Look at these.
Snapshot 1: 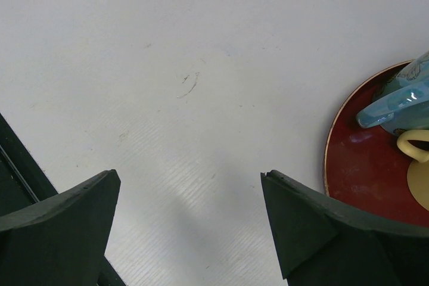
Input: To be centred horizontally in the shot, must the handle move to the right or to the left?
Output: left
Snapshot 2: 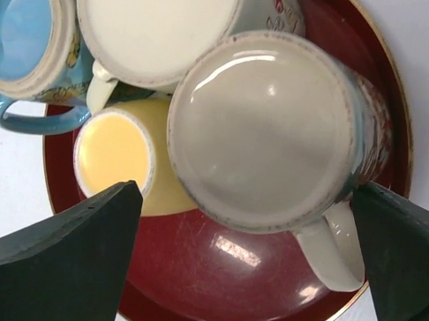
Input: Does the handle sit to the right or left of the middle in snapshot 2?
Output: right
